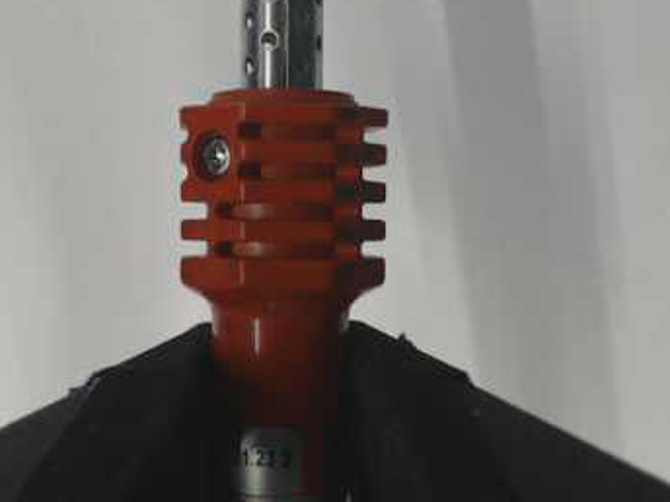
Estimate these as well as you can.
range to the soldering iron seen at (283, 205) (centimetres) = 14.3
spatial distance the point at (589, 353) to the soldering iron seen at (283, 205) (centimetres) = 8.8
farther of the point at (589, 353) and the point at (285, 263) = point at (589, 353)
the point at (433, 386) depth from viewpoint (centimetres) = 11.8
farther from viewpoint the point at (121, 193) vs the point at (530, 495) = point at (121, 193)
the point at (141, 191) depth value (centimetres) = 20.0
